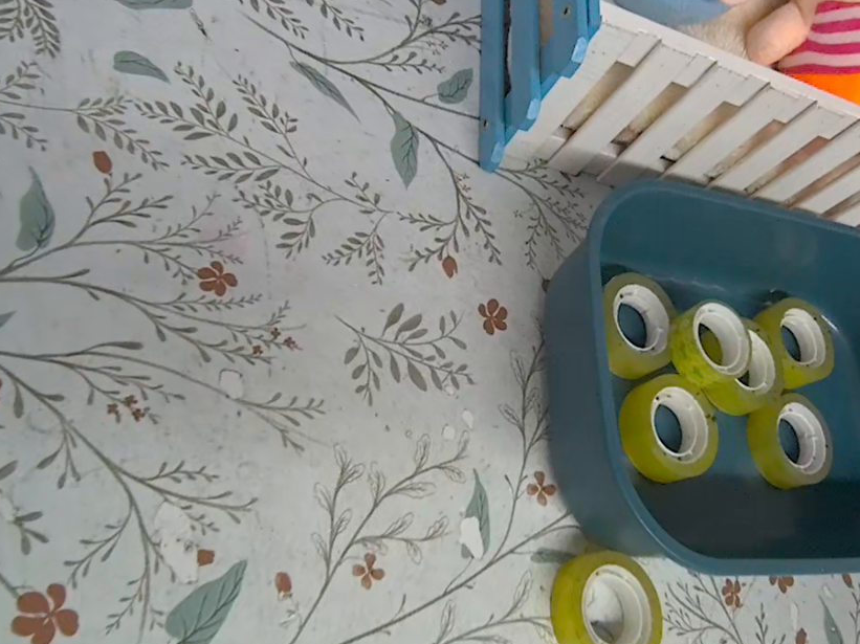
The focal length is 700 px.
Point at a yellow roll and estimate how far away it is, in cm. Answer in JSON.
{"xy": [601, 593], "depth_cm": 32.0}
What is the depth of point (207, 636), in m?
0.249
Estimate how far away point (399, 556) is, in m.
0.288
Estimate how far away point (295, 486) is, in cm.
27.8
